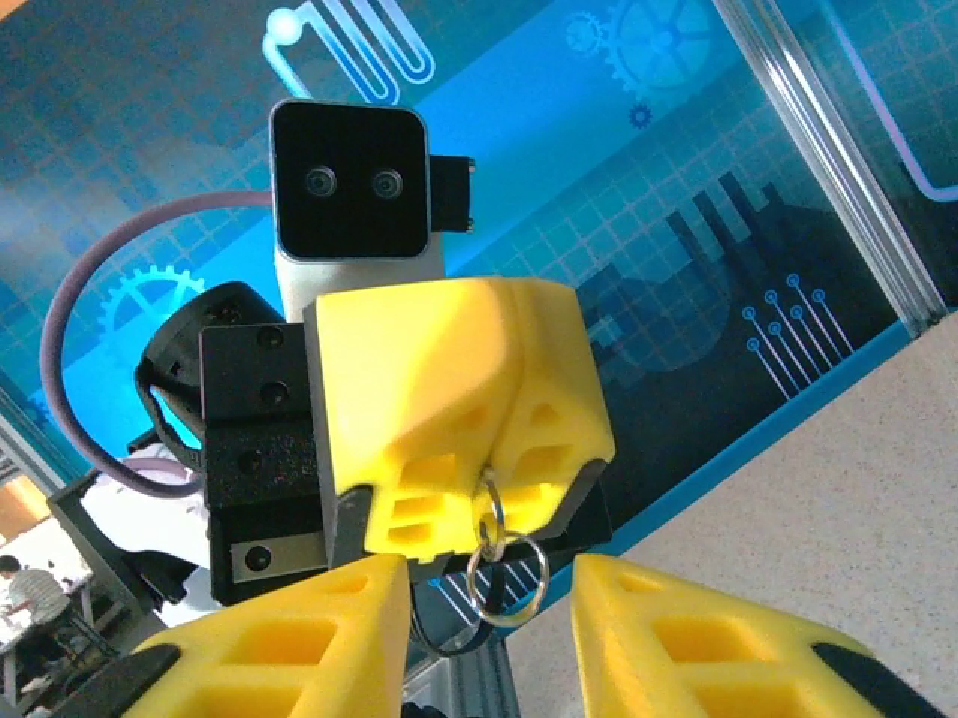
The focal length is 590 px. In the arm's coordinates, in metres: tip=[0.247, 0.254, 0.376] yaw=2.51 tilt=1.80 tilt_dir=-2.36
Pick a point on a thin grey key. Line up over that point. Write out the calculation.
Thin grey key: at (496, 527)
Going straight down, the gripper lands at: (489, 582)
Offset right in the image ≈ 0.003 m
Offset up in the image ≈ 0.017 m
Image right, in the arm's axes = (cos(yaw), sin(yaw)) = (cos(2.51), sin(2.51)) = (-0.807, 0.590)
Image up, in the arm's axes = (-sin(yaw), cos(yaw)) = (-0.590, -0.807)
Move = offset right × image right + offset up × image up = 0.003 × (-0.807, 0.590) + 0.017 × (-0.590, -0.807) = (-0.012, -0.012) m
New position = tip + move = (0.247, 0.254) + (-0.012, -0.012) = (0.235, 0.242) m
Length of the move = √((-0.012)² + (-0.012)²) = 0.017 m
Lined up before the move (within 0.02 m)? 0.017 < 0.02, so yes
